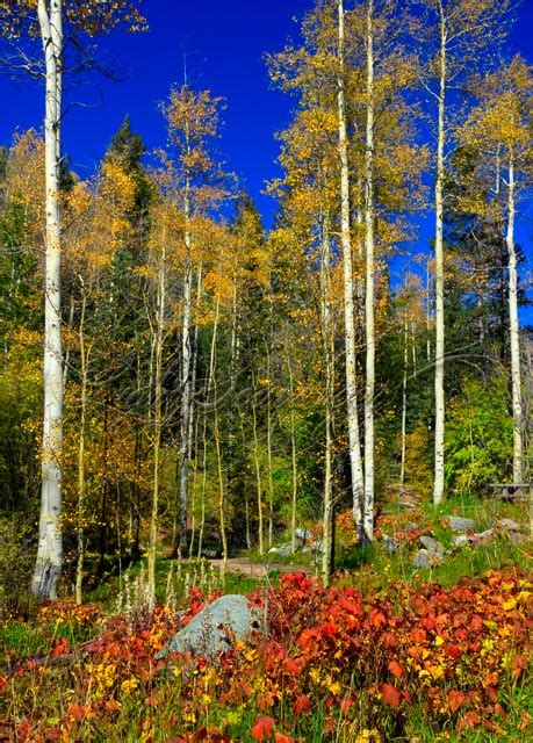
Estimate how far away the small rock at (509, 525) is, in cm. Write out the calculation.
Edge pixels: (495, 523), (519, 529)
Real size ≈ 38.4 cm
Size in the image = √((519 − 495)² + (529 − 523)²) = 25 px
Focal length ≈ 560 px
Depth = focal length × real size / size in the image = 560 × 38.4 / 25 = 860.2 cm
